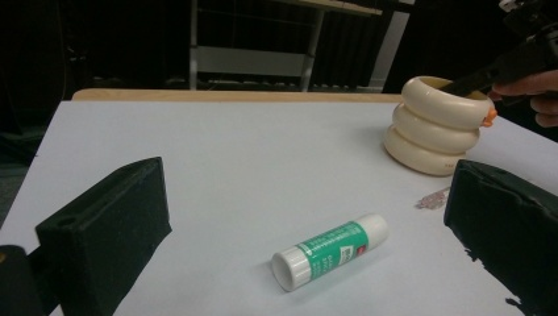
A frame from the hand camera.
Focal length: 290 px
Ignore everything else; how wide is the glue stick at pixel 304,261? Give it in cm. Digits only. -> 2.3
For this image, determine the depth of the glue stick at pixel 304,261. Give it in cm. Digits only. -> 18.1
